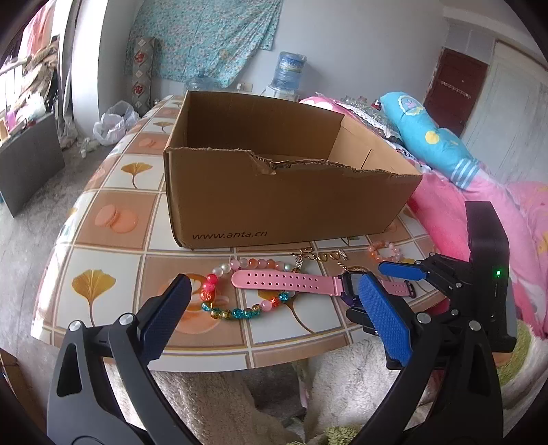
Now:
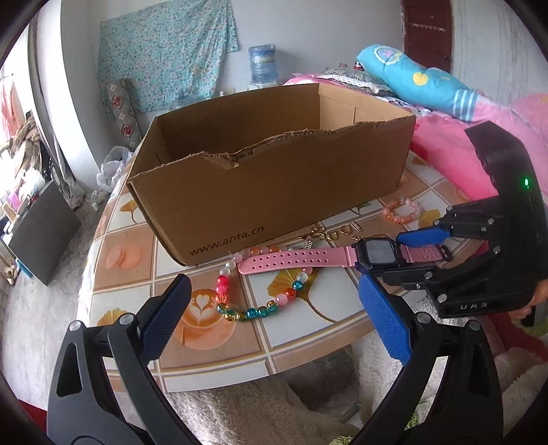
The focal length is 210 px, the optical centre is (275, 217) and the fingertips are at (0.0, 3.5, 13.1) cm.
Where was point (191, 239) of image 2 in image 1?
[200, 224]
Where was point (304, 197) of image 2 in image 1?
[311, 218]
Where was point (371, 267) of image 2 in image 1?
[355, 298]
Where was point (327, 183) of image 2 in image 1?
[334, 211]
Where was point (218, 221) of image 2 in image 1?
[233, 215]
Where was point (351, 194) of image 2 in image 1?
[347, 225]
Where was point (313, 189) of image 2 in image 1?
[322, 213]
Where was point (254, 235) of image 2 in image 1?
[257, 237]
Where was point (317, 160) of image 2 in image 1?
[336, 190]
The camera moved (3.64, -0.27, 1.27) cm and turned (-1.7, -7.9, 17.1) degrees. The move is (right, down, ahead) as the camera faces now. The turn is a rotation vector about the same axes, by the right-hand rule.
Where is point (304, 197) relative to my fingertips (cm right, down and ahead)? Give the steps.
In image 1: (311, 218)
Lens distortion: small
Without the rotation = (311, 218) rotated by (1.7, 7.9, -17.1) degrees = (339, 196)
Shift in x = 339 - 304 = 35 px
Pixels from centre = 339 - 275 = 64 px
Depth = (focal length · move right - pixels from centre · move ahead) / shift = (210 · 3.64 - 64 · 1.27) / 35 = (764.4 - 81.28) / 35 = 683.12 / 35 = 19.5 cm
Right of the camera = (x - centre x) · depth / focal length = (304 - 275) · 19.5 / 210 = 2.7 cm
Down from the camera = (y - centre y) · depth / focal length = (197 - 217) · 19.5 / 210 = -1.9 cm
Offset = (right, down, depth) - fingertips = (2.7, -1.9, 19.5) - (0.0, 3.5, 13.1) = (2.7, -5.4, 6.4) cm
If I closed now, would that point be between the fingertips? no
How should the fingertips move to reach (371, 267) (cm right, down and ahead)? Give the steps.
In image 1: (355, 298)
Lens distortion: too large to triangulate
Depth ≈ 16.8 cm
Right of the camera ≈ 8.4 cm
Down from the camera ≈ 4.3 cm
Offset = (right, down, depth) - fingertips = (8.4, 4.3, 16.8) - (0.0, 3.5, 13.1) = (8.4, 0.8, 3.7) cm
If I closed now, would that point be between the fingertips? no
